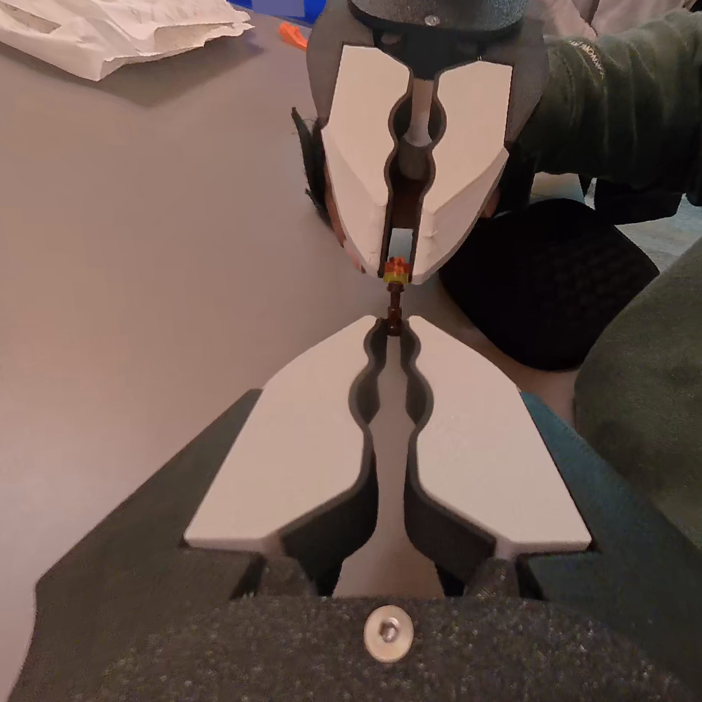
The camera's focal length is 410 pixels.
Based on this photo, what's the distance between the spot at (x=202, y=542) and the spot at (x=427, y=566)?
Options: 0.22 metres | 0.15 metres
0.15 metres
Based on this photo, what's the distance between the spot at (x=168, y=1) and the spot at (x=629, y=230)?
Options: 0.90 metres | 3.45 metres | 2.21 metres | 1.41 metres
1.41 metres
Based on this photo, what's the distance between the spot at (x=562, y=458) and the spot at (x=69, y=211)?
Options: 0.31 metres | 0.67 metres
0.31 metres
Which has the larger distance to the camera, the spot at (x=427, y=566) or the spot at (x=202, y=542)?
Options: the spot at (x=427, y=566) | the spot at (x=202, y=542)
the spot at (x=427, y=566)
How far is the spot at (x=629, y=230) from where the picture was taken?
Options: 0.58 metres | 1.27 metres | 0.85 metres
1.27 metres
